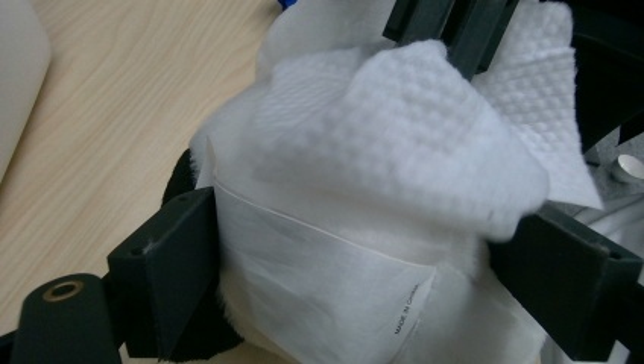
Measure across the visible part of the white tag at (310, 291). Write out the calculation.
Actual size ~ 6.1 cm
Endpoints: (221, 256), (409, 331)
Apparent size = sqrt((409 - 221)**2 + (331 - 256)**2) = 202 px
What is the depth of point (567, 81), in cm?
9.5
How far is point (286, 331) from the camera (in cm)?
10.0
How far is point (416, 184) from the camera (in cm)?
7.7
